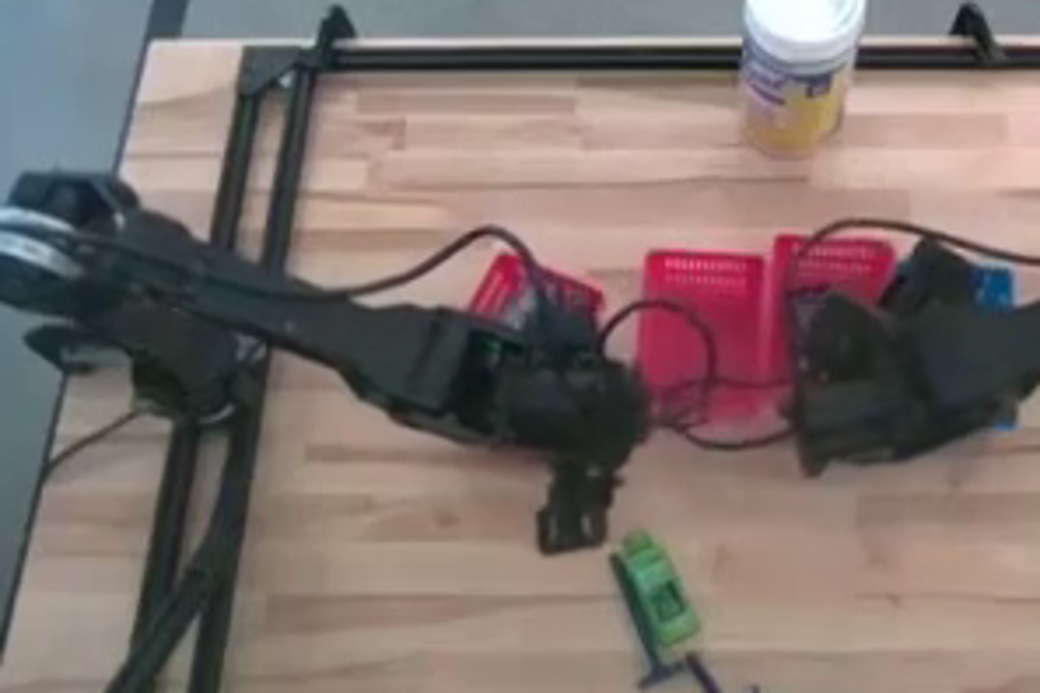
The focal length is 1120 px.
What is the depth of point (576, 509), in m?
0.82
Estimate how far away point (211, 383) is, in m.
0.92
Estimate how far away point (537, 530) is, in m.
0.83
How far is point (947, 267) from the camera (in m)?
0.87
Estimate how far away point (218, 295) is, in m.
0.67
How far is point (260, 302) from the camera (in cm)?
67.8
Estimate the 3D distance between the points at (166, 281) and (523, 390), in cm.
22.7
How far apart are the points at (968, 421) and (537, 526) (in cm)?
33.3
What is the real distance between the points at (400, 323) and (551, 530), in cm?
21.8
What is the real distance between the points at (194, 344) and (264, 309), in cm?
26.3
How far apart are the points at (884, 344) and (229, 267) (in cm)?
42.6
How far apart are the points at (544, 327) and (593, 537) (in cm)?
17.3
